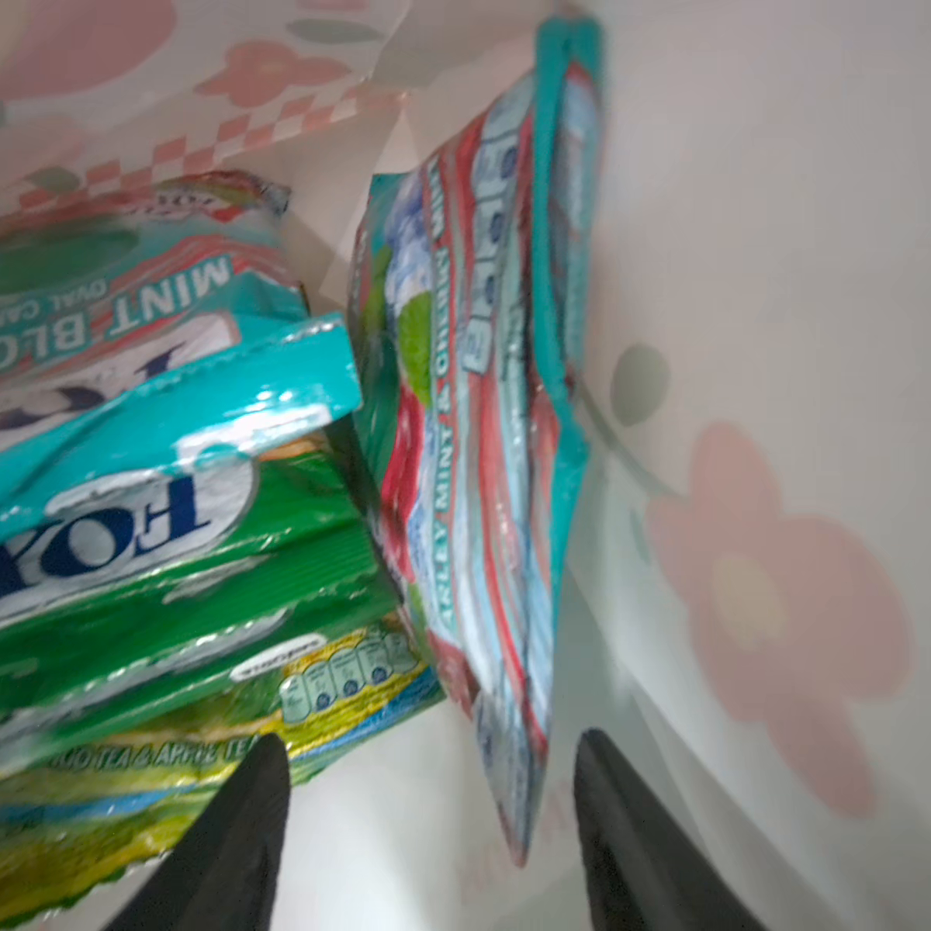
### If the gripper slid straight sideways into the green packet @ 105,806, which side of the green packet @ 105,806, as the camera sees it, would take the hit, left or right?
Right

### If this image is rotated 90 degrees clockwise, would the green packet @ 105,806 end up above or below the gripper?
Above

